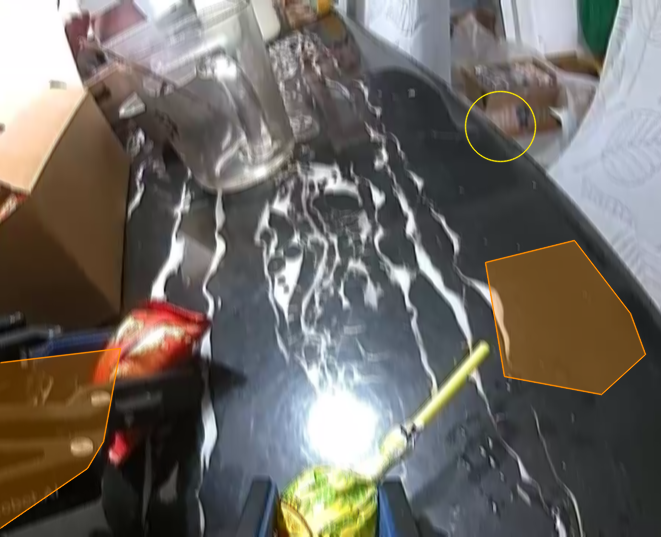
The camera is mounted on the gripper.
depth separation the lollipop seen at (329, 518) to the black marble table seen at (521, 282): 7.8 cm.
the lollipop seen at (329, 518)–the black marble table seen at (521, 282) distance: 12.3 cm.
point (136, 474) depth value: 15.9 cm.
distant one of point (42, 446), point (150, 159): Point (150, 159).
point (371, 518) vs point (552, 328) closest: Point (371, 518).
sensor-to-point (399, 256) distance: 20.3 cm.
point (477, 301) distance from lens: 17.3 cm.
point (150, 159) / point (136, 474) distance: 31.3 cm.
